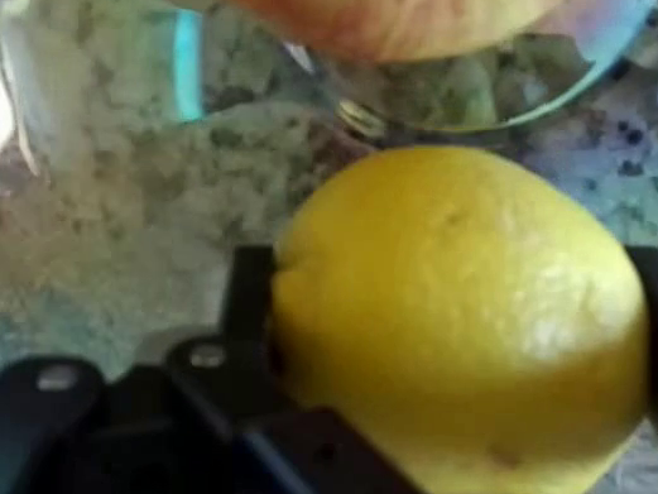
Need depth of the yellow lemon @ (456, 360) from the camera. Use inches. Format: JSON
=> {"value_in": 5.2}
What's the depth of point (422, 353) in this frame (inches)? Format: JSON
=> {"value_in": 5.2}
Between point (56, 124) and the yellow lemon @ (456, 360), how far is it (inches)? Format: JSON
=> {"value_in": 5.2}
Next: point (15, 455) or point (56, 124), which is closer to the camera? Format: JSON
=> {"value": "point (15, 455)"}
